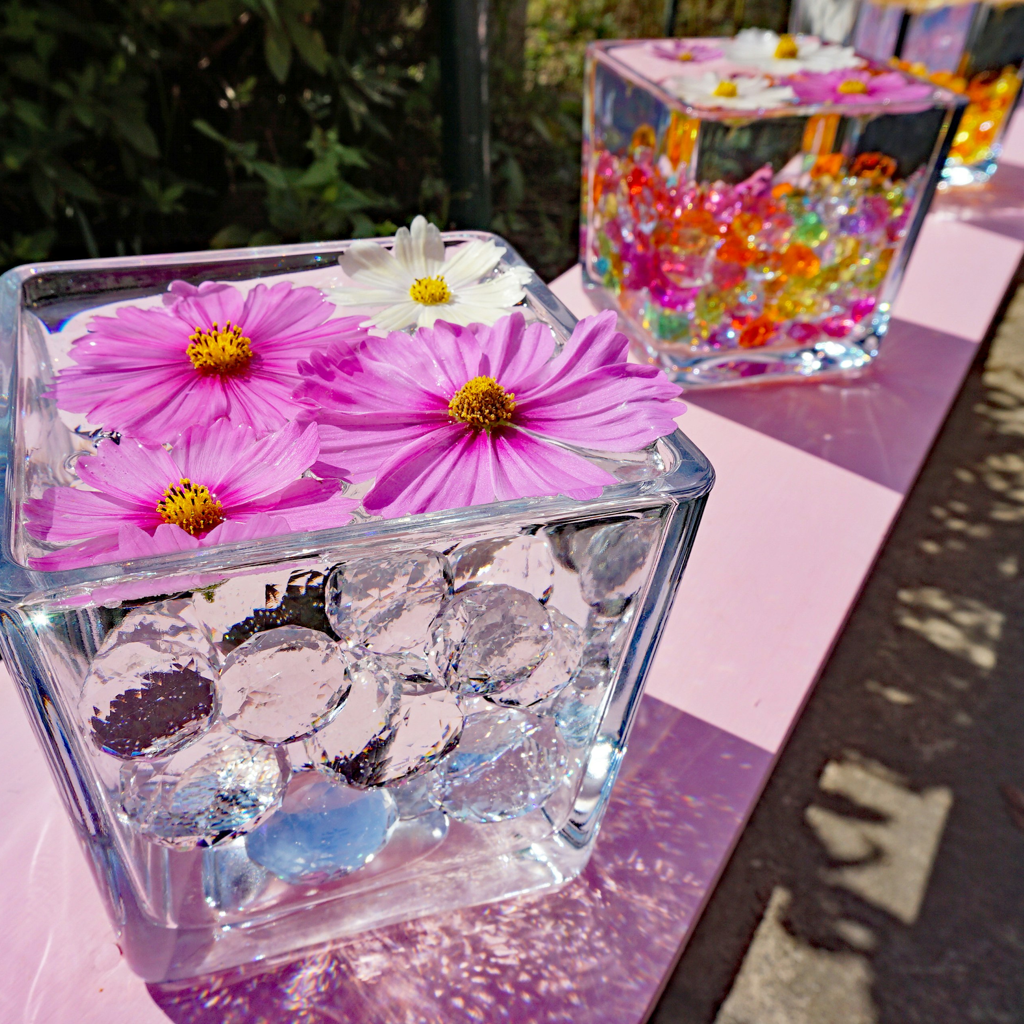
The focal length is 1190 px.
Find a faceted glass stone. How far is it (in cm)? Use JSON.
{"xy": [204, 790], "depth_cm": 23.3}
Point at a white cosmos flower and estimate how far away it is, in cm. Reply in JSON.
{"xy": [429, 280], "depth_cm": 28.3}
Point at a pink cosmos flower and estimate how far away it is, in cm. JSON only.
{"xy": [484, 411], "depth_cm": 23.1}
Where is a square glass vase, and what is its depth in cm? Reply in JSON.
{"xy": [330, 664], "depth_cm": 21.8}
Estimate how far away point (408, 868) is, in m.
0.280
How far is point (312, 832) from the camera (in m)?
0.259
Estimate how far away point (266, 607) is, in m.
0.213
